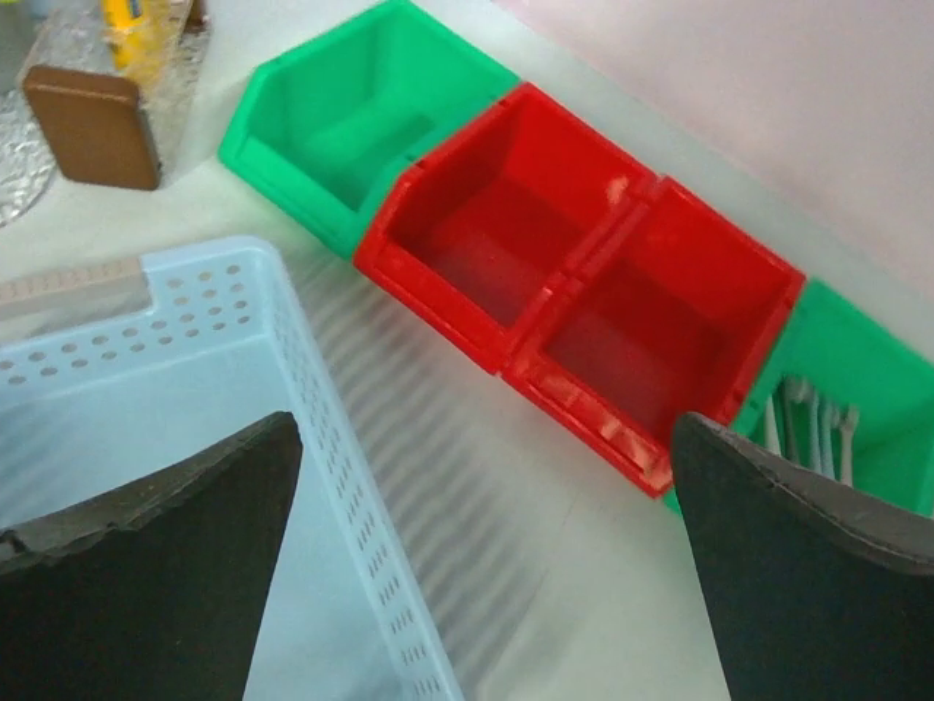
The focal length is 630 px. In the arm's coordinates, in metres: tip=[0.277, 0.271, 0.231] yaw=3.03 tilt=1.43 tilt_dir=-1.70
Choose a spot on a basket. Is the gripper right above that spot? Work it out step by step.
Basket: at (95, 368)
Going straight down, the gripper lands at: (415, 595)
Offset right in the image ≈ -0.187 m
Offset up in the image ≈ 0.108 m
Image right, in the arm's axes = (cos(yaw), sin(yaw)) = (cos(3.03), sin(3.03)) = (-0.994, 0.111)
Image up, in the arm's axes = (-sin(yaw), cos(yaw)) = (-0.111, -0.994)
Move = offset right × image right + offset up × image up = -0.187 × (-0.994, 0.111) + 0.108 × (-0.111, -0.994) = (0.174, -0.128) m
Goal = tip + move = (0.277, 0.271) + (0.174, -0.128) = (0.451, 0.143) m
Distance to move = √(0.174² + (-0.128)²) = 0.216 m
Lined up (within 0.02 m)? 0.216 ≥ 0.02, so no
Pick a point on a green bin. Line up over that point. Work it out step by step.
Green bin: at (362, 98)
Going straight down, the gripper lands at: (415, 595)
Offset right in the image ≈ -0.068 m
Offset up in the image ≈ 0.370 m
Image right, in the arm's axes = (cos(yaw), sin(yaw)) = (cos(3.03), sin(3.03)) = (-0.994, 0.111)
Image up, in the arm's axes = (-sin(yaw), cos(yaw)) = (-0.111, -0.994)
Move = offset right × image right + offset up × image up = -0.068 × (-0.994, 0.111) + 0.370 × (-0.111, -0.994) = (0.027, -0.375) m
Goal = tip + move = (0.277, 0.271) + (0.027, -0.375) = (0.304, -0.104) m
Distance to move = √(0.027² + (-0.375)²) = 0.376 m
Already lined up (within 0.02 m)? 0.376 ≥ 0.02, so no
